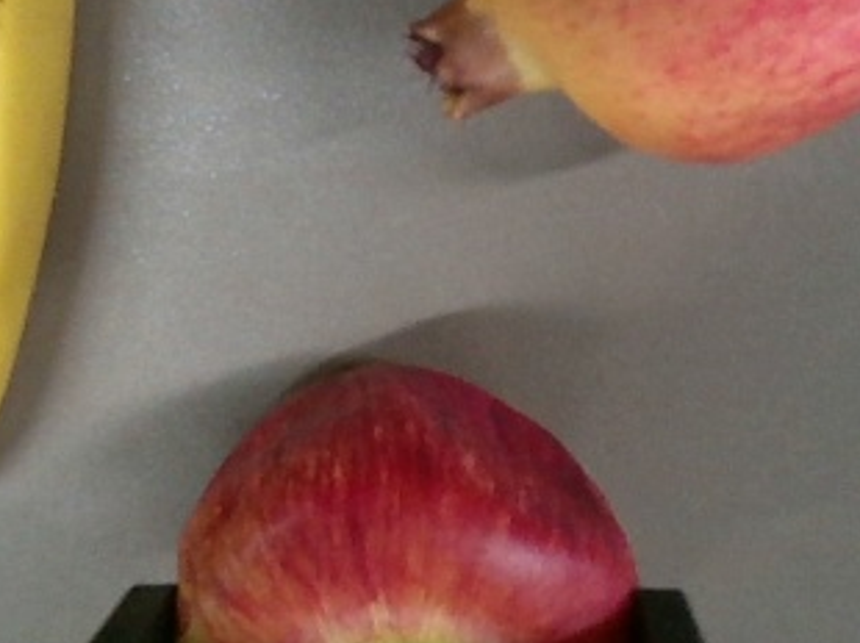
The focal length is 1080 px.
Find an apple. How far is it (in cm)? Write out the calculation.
Pixel: (411, 572)
Endpoints: (181, 624), (628, 624)
Span in the image = 628 − 181 = 447 px
Actual span ≈ 6.1 cm
Depth = focal length × actual span ÷ span in the image = 1080 × 6.1 ÷ 447 = 14.7 cm
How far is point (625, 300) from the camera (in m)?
0.195
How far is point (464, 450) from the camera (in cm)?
15.0
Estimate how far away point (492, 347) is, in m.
0.196
